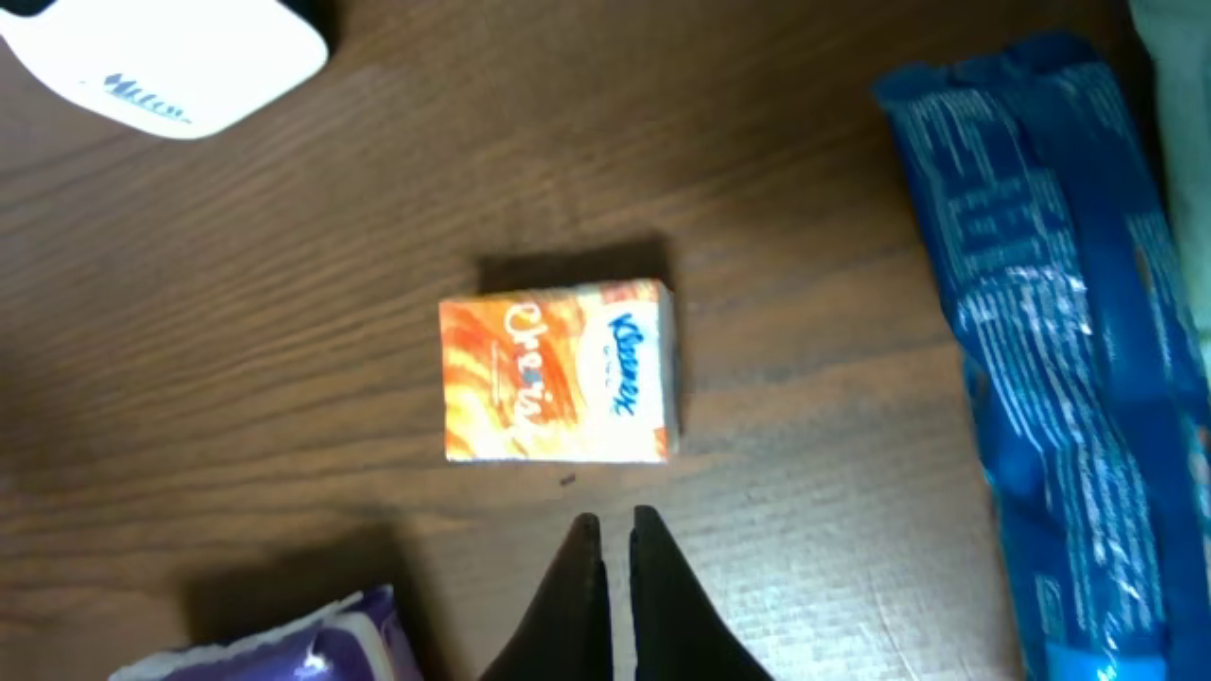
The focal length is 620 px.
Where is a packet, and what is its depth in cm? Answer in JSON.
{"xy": [1045, 229], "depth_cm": 14.0}
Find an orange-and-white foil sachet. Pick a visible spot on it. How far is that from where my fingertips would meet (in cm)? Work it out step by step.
Where the fingertips would meet: pixel (598, 563), depth: about 9.5 cm
Orange-and-white foil sachet: pixel (557, 356), depth: about 18.7 cm
Forward = object depth - fingertip depth = 18.7 - 9.5 = 9.2 cm
Right of the fingertips: about -1.3 cm
Down from the fingertips: about -2.9 cm
Straight-line distance = sqrt(forward^2 + right^2 + down^2) = sqrt(9.2^2 + (-1.3)^2 + (-2.9)^2) = 9.7 cm
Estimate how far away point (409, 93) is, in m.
0.227
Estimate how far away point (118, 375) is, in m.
0.285
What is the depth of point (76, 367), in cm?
29.3
